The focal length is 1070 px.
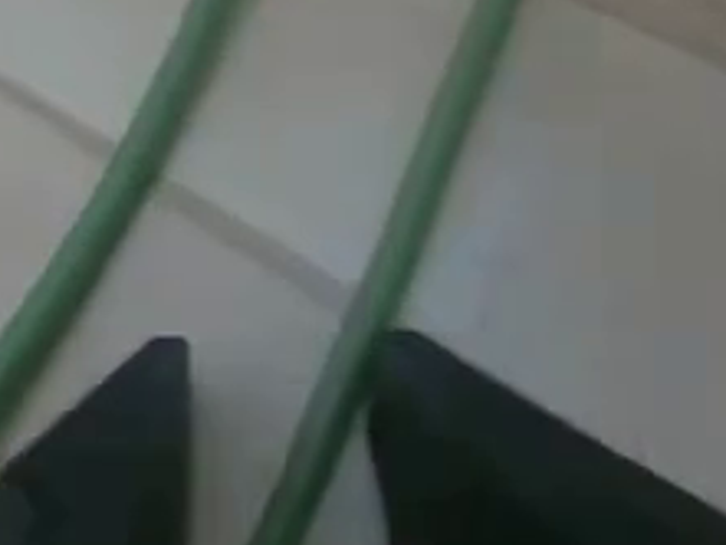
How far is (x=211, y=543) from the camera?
96mm

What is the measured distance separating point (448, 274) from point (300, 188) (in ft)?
0.055

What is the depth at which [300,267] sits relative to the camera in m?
0.103

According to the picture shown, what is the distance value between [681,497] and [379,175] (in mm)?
44

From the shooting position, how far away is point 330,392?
0.100 meters

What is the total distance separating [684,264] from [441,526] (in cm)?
3.3

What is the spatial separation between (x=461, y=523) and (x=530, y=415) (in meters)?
0.011

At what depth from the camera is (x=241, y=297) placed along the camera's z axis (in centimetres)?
10.2

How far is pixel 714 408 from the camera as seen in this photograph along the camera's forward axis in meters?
0.096

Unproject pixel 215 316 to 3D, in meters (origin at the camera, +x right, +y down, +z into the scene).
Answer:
(-0.014, 0.004, 0.102)

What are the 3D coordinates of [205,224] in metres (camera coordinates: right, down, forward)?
(-0.016, -0.005, 0.104)

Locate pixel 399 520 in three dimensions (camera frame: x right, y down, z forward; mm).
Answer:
(3, 22, 100)

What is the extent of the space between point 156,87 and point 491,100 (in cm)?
3.4

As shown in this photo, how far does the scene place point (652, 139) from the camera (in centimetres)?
10.8

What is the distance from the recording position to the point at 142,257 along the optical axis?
10.3 cm

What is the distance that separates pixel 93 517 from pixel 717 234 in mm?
64

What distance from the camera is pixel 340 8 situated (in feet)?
0.379

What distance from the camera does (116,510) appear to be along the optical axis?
0.224ft

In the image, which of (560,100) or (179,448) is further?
(560,100)
